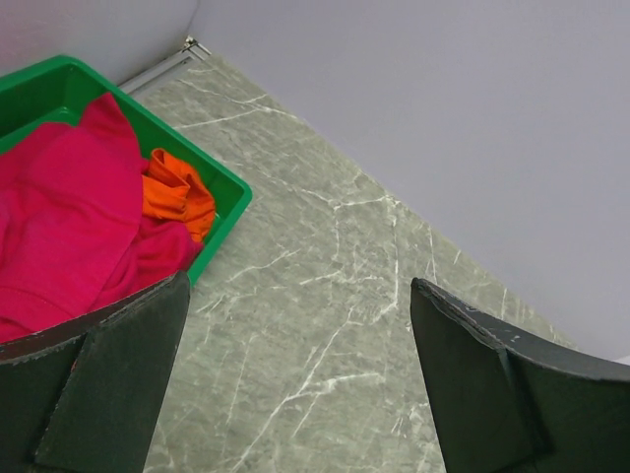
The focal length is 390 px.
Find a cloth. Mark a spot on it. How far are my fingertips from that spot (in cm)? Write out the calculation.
Where the fingertips would meet: pixel (298, 285), depth ≈ 14.9 cm
Cloth: pixel (175, 194), depth ≈ 41.5 cm
Ahead = object depth − fingertip depth = 41.5 − 14.9 = 26.6 cm
Right of the fingertips ≈ -14.3 cm
Down from the fingertips ≈ -6.6 cm
Distance = √(ahead² + right² + down²) = √(26.6² + (-14.3)² + (-6.6)²) = 30.9 cm
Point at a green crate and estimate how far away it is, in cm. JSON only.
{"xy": [51, 91], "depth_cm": 39.9}
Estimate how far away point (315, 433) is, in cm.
40.9
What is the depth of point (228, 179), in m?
0.449
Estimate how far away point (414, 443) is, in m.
0.479
